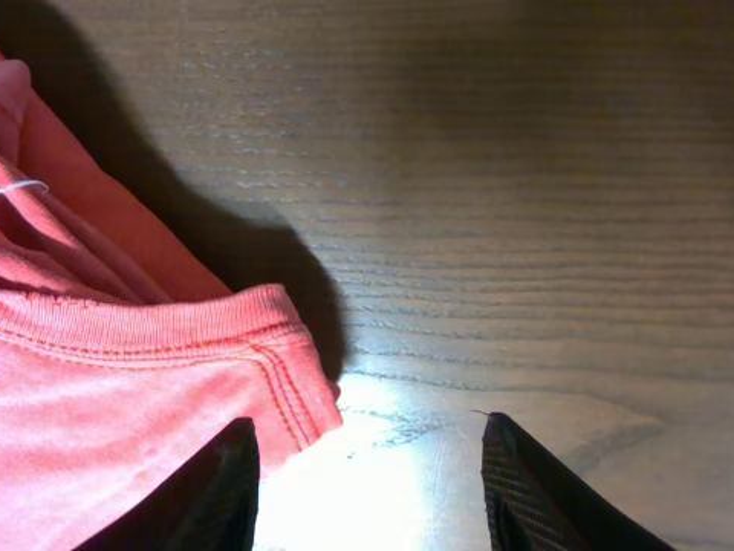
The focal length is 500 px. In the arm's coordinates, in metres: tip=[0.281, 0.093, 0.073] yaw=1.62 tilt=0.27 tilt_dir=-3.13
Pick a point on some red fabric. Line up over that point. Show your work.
Red fabric: pixel (77, 352)
Going straight down, the gripper lands at: (365, 333)
Offset right in the picture ≈ -0.078 m
Offset up in the picture ≈ 0.008 m (measured parallel to the ground, though from here the point appears below the landing spot)
Picture right, in the arm's axes = (cos(yaw), sin(yaw)) = (cos(1.62), sin(1.62)) = (-0.049, 0.999)
Picture up, in the arm's axes = (-sin(yaw), cos(yaw)) = (-0.999, -0.049)
Move = offset right * picture right + offset up * picture up = -0.078 * (-0.049, 0.999) + 0.008 * (-0.999, -0.049) = (-0.004, -0.078) m
New position = tip + move = (0.281, 0.093) + (-0.004, -0.078) = (0.277, 0.015) m
Distance to move = sqrt((-0.004)^2 + (-0.078)^2) = 0.078 m
Lined up to begin with (within 0.02 m)? 0.078 >= 0.02, so no
